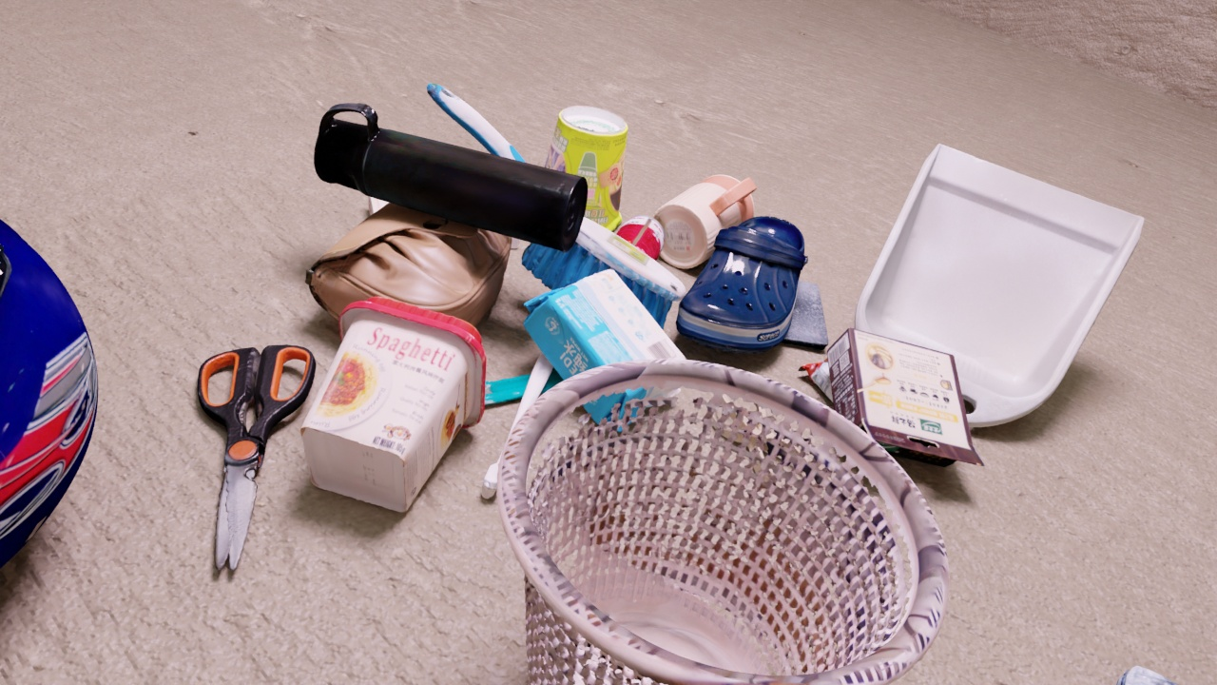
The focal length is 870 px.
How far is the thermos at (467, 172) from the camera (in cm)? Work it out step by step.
Edge pixels: (317, 133), (582, 223)
True size parallel to the image plane ≈ 24.8 cm
Size in pixels = sqrt((582 - 317)^2 + (223 - 133)^2) = 280 px
Depth = focal length * true size / size in pixels = 870 * 24.8 / 280 = 77.1 cm
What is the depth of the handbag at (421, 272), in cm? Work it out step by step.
Edge pixels: (307, 272), (503, 281)
True size parallel to the image plane ≈ 18.3 cm
Size in pixels = sqrt((503 - 307)^2 + (281 - 272)^2) = 196 px
Depth = focal length * true size / size in pixels = 870 * 18.3 / 196 = 81.2 cm
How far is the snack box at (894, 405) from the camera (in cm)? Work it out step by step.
Edge pixels: (827, 349), (982, 464)
True size parallel to the image plane ≈ 17.3 cm
Size in pixels = sqrt((982 - 827)^2 + (464 - 349)^2) = 193 px
Depth = focal length * true size / size in pixels = 870 * 17.3 / 193 = 78.0 cm
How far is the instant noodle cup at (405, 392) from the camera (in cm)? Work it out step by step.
Edge pixels: (432, 310), (363, 502)
True size parallel to the image plane ≈ 15.1 cm
Size in pixels = sqrt((432 - 363)^2 + (502 - 310)^2) = 204 px
Depth = focal length * true size / size in pixels = 870 * 15.1 / 204 = 64.4 cm
